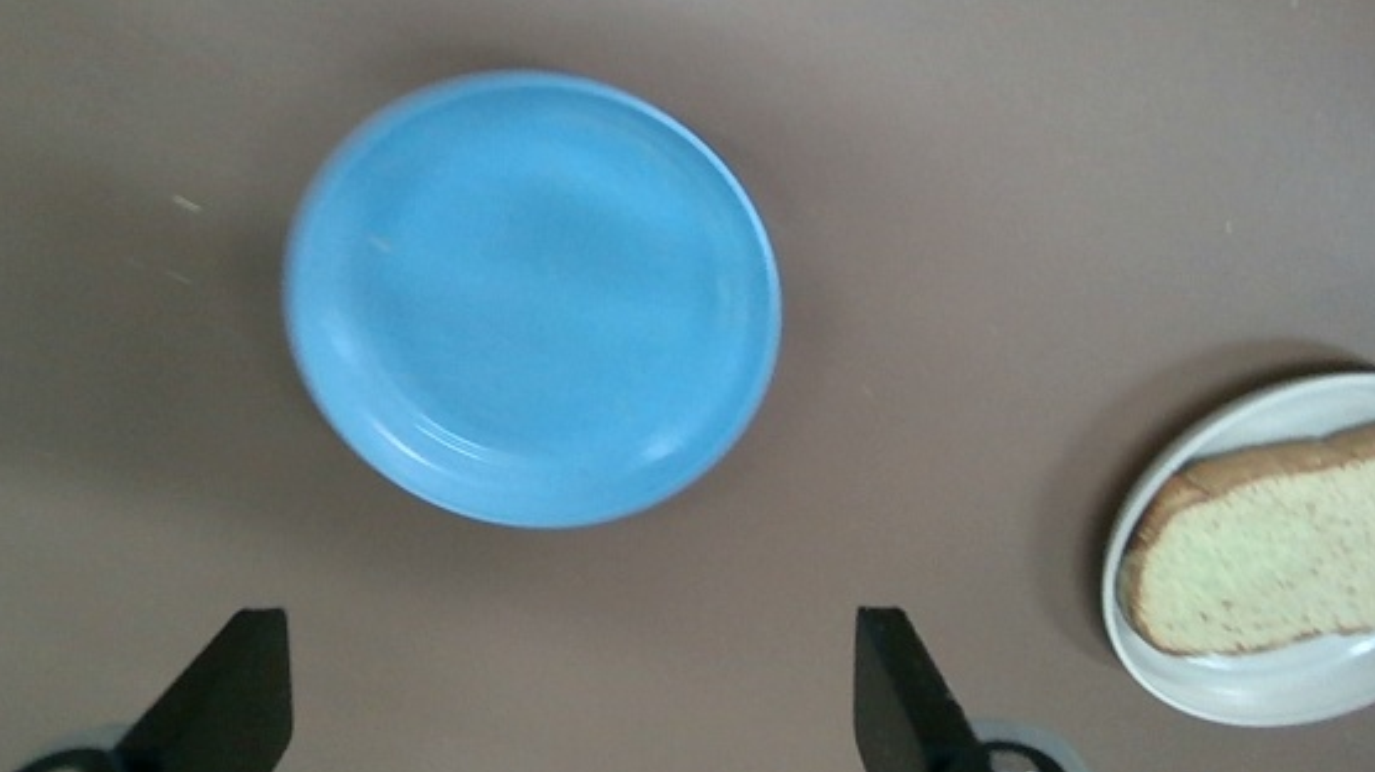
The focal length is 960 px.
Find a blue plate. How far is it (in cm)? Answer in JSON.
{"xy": [532, 303], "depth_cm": 41.7}
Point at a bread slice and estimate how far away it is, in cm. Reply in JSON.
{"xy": [1274, 545], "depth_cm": 46.3}
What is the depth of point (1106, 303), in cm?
43.3
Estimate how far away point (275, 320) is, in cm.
42.3
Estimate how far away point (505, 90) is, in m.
0.37
